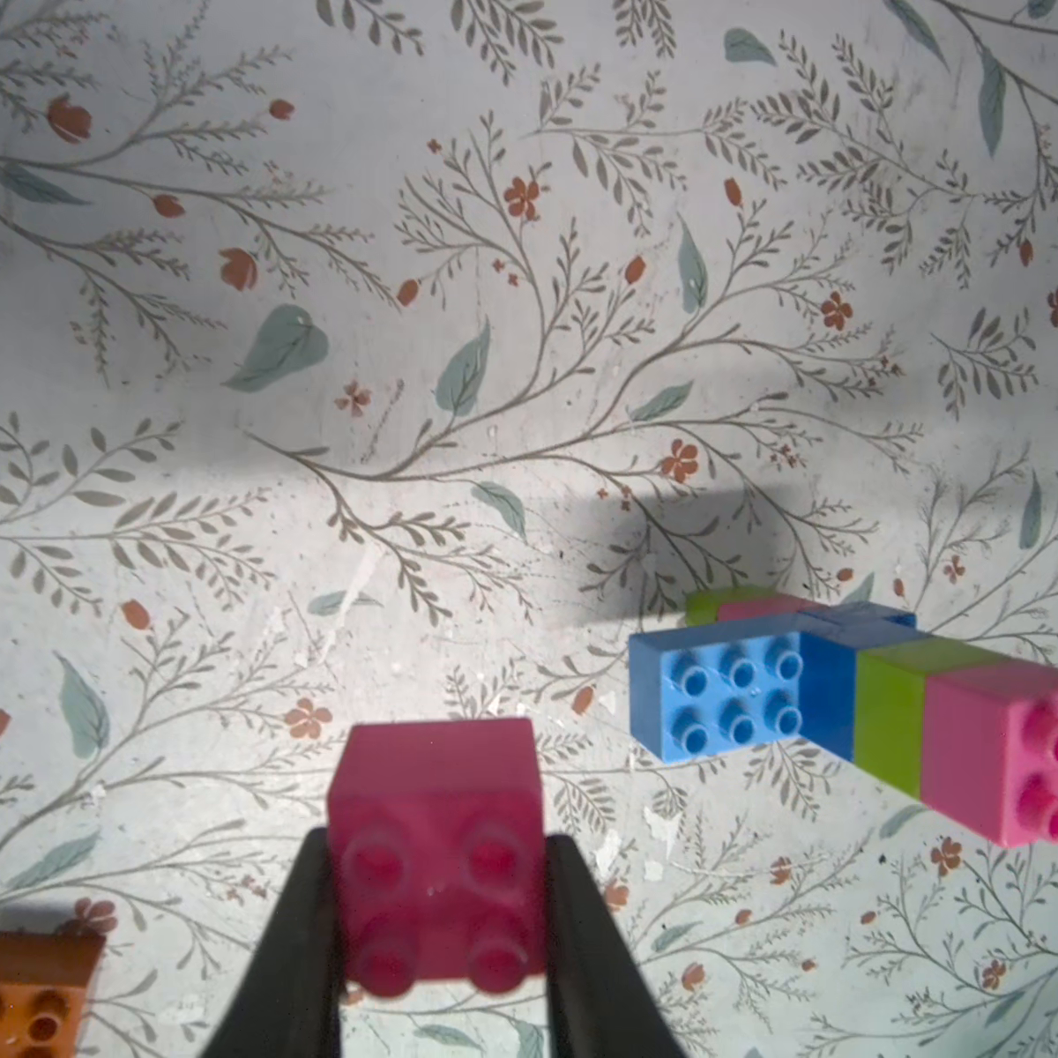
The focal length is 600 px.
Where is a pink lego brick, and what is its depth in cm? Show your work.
Location: (435, 795)
Endpoints: (333, 862), (542, 854)
Span in the image = sqrt((542 - 333)**2 + (862 - 854)**2) = 209 px
Actual span ~ 2.9 cm
Depth = focal length * actual span / span in the image = 600 * 2.9 / 209 = 8.3 cm
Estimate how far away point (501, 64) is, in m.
0.198
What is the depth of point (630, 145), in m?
0.213
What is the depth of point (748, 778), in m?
0.254
